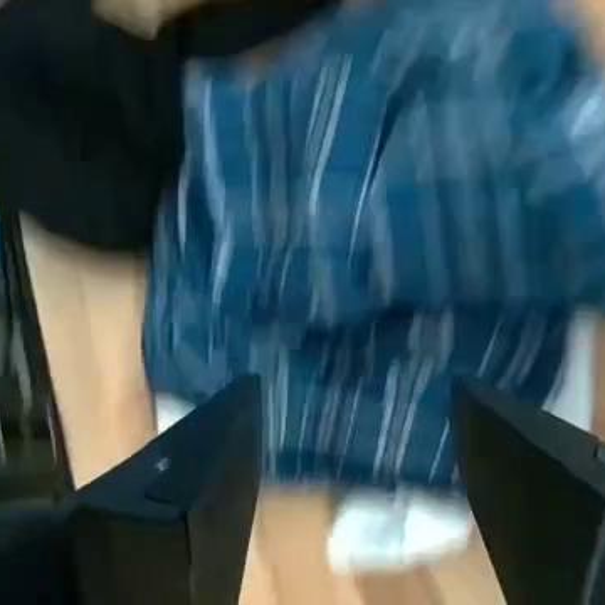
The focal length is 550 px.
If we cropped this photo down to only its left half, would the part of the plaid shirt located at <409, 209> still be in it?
no
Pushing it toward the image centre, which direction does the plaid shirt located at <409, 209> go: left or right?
left
